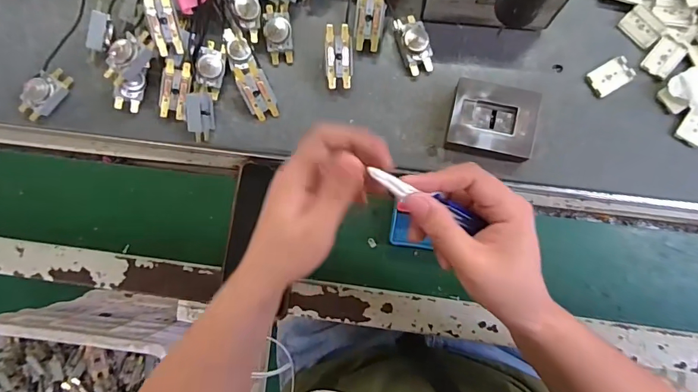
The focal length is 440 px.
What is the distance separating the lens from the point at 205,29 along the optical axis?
0.439 meters

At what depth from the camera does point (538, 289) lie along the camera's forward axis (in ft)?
0.966

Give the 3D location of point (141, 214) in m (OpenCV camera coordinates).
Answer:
(-0.241, 0.021, 0.508)

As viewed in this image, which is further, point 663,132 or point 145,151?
point 145,151

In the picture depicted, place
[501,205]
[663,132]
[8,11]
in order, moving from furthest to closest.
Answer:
1. [8,11]
2. [663,132]
3. [501,205]

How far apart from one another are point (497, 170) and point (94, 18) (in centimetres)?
43.4

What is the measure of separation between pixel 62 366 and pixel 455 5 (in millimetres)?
734

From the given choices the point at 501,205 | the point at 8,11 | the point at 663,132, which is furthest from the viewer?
the point at 8,11

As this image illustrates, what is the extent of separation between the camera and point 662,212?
1.502 feet

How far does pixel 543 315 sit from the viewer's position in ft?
0.973

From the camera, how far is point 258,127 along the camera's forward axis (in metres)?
0.454

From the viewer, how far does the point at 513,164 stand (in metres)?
0.437

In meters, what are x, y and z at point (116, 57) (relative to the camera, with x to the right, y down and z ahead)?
(-0.222, -0.132, 0.417)

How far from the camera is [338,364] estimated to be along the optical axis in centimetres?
55.2

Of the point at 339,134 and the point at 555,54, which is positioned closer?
the point at 339,134

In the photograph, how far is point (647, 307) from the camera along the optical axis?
1.474 ft

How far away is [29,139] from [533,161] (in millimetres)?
539

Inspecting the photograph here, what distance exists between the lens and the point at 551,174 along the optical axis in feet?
1.431

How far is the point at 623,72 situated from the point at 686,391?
1.622ft

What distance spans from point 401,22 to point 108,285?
422mm

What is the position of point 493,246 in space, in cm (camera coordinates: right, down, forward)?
(9.3, 3.2, 28.0)

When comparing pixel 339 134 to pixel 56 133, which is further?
pixel 56 133

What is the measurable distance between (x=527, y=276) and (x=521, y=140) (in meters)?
0.168
